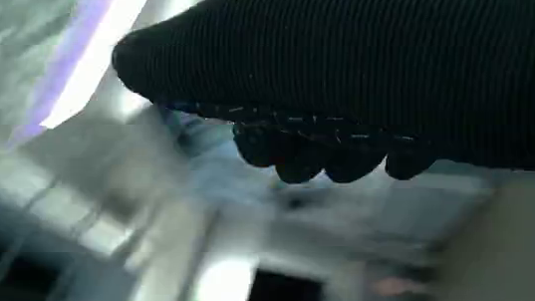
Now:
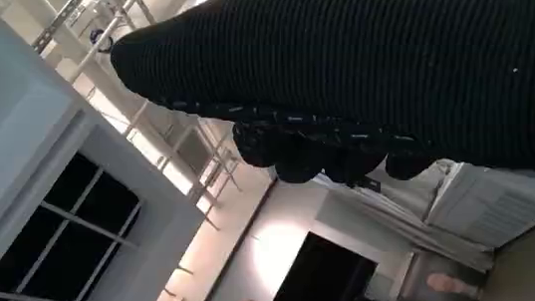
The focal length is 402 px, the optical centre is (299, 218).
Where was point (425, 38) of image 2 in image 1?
on the gripper
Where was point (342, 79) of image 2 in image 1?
on the gripper
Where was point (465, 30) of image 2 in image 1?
on the gripper
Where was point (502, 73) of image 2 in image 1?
on the gripper
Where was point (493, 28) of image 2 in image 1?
on the gripper
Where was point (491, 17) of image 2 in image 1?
on the gripper
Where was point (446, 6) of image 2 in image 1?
on the gripper
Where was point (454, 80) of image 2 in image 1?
on the gripper
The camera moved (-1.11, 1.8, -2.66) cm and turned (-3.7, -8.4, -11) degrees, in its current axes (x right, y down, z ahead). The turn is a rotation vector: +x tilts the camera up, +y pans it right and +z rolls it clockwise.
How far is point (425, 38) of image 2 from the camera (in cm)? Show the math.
Match in image 1: it moves with the camera, so can't triangulate
Estimated depth ≈ 6.3 cm
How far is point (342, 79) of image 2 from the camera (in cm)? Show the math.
Match in image 1: it moves with the camera, so can't triangulate
Estimated depth ≈ 6.9 cm
